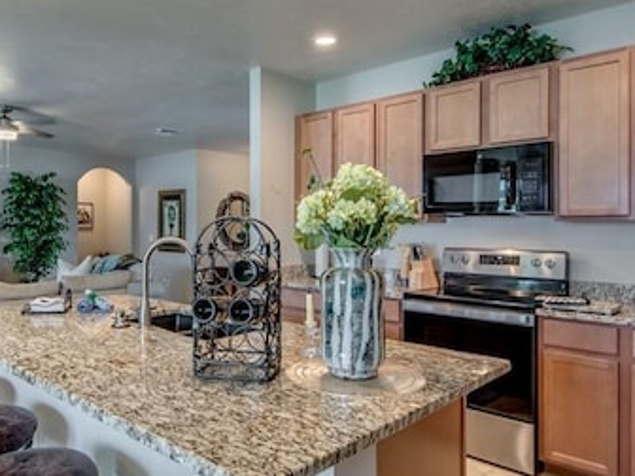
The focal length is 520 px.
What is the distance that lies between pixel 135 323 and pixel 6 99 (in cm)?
384

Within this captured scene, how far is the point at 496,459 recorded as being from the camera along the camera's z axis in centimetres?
321

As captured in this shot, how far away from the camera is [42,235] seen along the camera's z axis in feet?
24.8

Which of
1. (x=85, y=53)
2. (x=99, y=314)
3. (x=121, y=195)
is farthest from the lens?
(x=121, y=195)

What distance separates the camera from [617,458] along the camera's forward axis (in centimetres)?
289

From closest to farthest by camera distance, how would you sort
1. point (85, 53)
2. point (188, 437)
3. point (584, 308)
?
point (188, 437) < point (584, 308) < point (85, 53)

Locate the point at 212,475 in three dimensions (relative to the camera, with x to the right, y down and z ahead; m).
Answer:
(-0.20, 0.43, 0.94)

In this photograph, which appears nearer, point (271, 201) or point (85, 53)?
point (85, 53)

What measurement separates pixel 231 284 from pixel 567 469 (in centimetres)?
249

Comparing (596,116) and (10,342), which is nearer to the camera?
(10,342)

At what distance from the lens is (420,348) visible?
1.97 metres

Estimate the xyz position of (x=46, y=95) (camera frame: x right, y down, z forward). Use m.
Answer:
(-2.65, -1.39, 4.72)

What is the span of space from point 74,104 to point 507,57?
13.5ft

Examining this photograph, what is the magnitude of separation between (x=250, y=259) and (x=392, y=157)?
2660mm

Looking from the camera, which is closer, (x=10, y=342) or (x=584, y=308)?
(x=10, y=342)

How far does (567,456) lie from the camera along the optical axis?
3014mm

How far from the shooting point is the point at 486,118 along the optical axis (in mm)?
3514

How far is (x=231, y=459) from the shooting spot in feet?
3.19

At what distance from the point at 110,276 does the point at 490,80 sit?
11.5ft

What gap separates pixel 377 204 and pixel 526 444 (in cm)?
226

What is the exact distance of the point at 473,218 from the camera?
3.95 meters

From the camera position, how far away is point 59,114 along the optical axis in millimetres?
5575

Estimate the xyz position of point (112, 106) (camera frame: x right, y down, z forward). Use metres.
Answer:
(-2.23, -1.42, 5.34)
